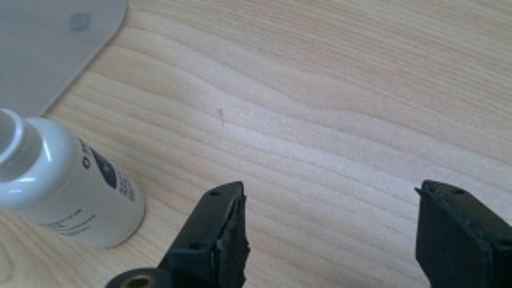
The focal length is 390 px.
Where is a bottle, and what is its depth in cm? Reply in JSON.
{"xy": [45, 178], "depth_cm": 11.1}
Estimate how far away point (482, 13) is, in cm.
17.9
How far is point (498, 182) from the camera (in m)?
0.15
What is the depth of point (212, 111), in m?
0.17
